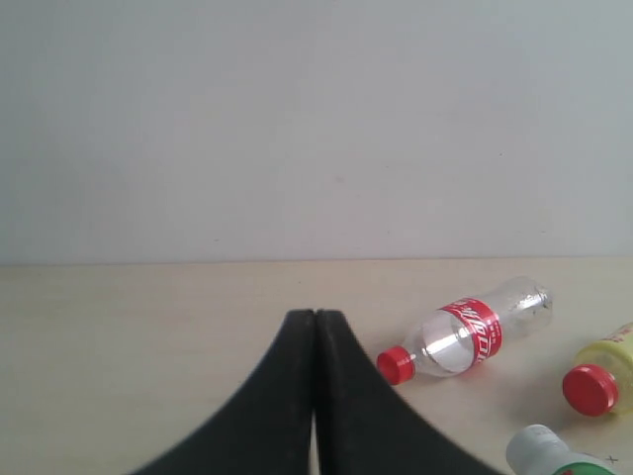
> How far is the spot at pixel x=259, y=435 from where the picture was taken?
About 6.7 centimeters
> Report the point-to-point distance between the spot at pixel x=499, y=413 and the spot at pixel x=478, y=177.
About 33.9 centimeters
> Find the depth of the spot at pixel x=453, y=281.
About 66.2 centimeters
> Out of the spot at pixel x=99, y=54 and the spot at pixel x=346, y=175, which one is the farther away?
The spot at pixel x=346, y=175
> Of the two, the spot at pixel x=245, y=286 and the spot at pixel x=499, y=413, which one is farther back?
The spot at pixel x=245, y=286
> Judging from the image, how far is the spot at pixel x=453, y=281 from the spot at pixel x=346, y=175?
About 20.4 centimeters
